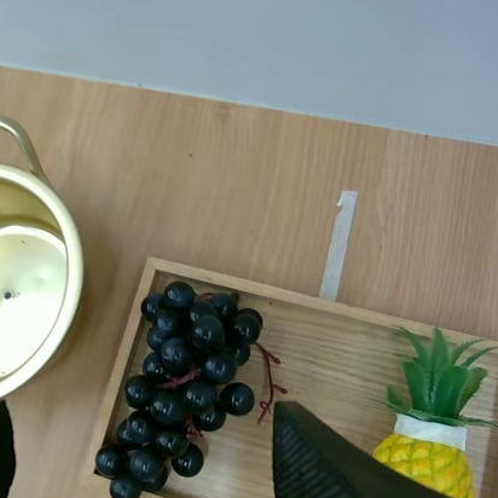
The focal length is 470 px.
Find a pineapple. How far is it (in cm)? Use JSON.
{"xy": [424, 447], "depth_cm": 25.6}
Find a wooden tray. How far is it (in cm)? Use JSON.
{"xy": [335, 348], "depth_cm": 32.2}
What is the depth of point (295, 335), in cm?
32.7
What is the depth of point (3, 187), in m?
0.33
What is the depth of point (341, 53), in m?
0.30
